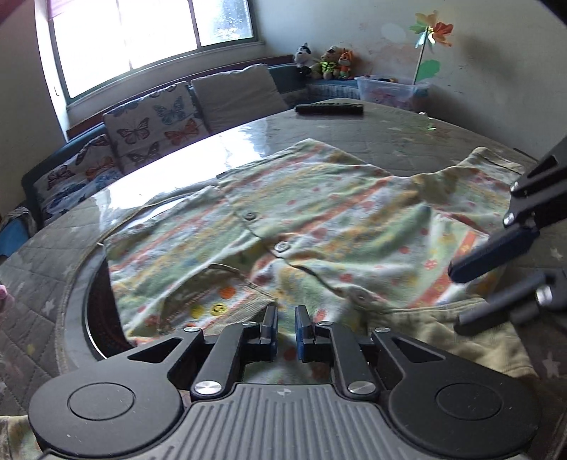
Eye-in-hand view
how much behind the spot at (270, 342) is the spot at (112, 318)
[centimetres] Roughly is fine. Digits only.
10
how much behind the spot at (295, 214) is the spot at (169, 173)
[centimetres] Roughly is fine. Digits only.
15
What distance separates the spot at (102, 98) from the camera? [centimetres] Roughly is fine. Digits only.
158
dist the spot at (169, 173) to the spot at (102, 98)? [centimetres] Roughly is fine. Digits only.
218
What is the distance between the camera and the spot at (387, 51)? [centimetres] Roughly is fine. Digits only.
134
